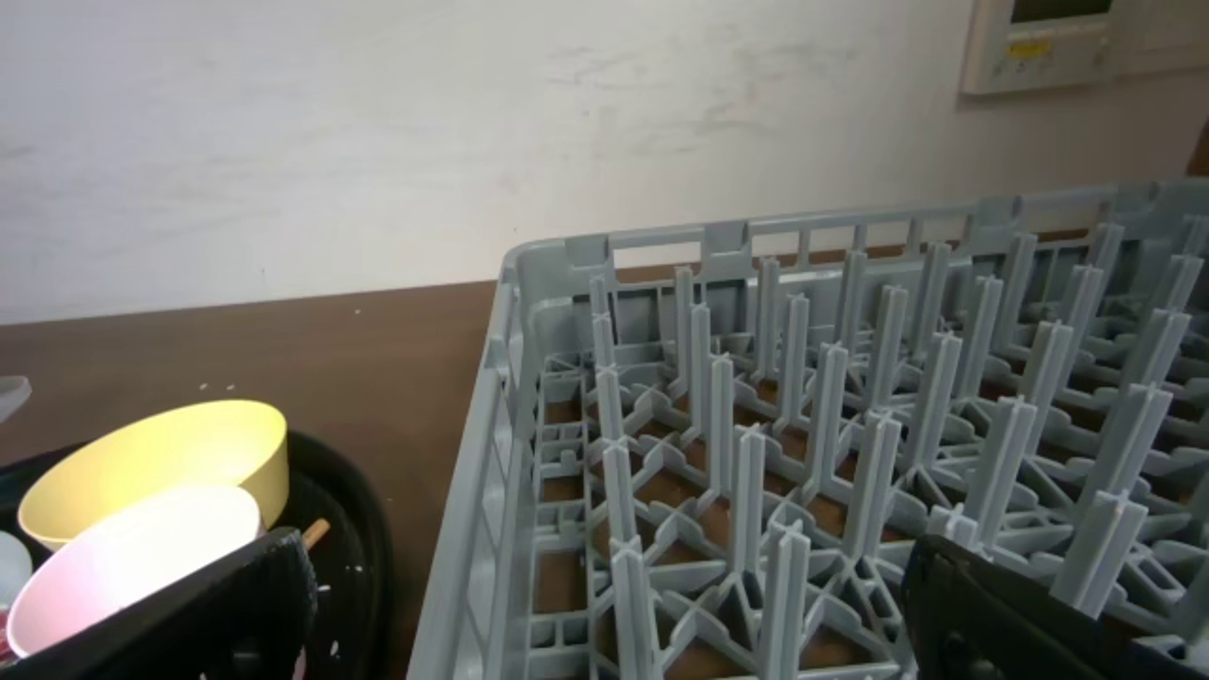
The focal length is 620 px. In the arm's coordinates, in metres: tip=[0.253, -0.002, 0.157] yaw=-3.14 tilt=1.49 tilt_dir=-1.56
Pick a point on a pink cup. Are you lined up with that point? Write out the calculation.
Pink cup: pixel (131, 548)
Going straight down, the gripper lands: below the picture
Error right in the picture ≈ -0.199 m
Error up in the picture ≈ 0.103 m
Picture right, in the arm's axes = (cos(yaw), sin(yaw)) = (cos(-3.14), sin(-3.14)) = (-1.000, -0.002)
Picture up, in the arm's axes = (-sin(yaw), cos(yaw)) = (0.002, -1.000)
Move = error right × picture right + error up × picture up = -0.199 × (-1.000, -0.002) + 0.103 × (0.002, -1.000) = (0.199, -0.103) m
New position = tip + move = (0.253, -0.002) + (0.199, -0.103) = (0.452, -0.105) m
Length of the move = √(0.199² + (-0.103)²) = 0.224 m
Lined up (within 0.02 m)? 0.224 ≥ 0.02, so no
